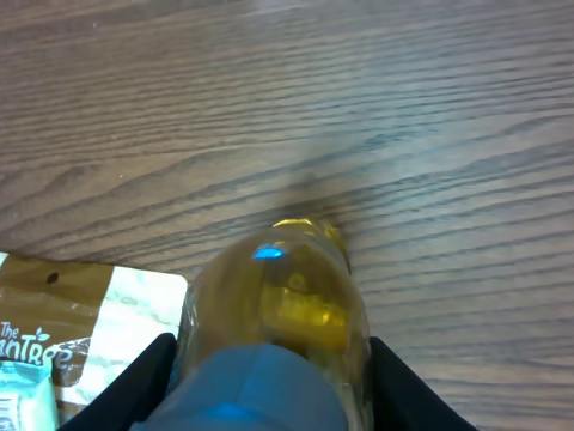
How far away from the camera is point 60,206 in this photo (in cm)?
23.6

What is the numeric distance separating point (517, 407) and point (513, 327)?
4.1 centimetres

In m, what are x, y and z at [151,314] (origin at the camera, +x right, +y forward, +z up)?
(-0.076, 0.216, -0.055)

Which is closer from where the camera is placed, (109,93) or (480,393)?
(480,393)

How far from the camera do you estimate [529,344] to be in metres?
0.19

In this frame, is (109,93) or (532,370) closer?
(532,370)

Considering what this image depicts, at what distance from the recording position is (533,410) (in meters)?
0.19

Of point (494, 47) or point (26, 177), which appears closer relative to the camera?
point (494, 47)

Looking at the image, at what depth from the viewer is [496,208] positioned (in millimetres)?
195

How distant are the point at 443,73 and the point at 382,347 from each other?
16.3 centimetres

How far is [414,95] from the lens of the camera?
0.657ft

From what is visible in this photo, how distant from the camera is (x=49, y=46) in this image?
235mm

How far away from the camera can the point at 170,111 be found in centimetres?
22.3

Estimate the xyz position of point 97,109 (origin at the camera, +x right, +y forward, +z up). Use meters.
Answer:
(-0.114, 0.231, 0.064)

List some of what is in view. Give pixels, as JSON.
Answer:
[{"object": "bottle", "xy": [279, 298]}]

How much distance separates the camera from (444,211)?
19.9 cm

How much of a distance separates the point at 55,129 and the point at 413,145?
212 millimetres

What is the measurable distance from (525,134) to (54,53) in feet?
0.89
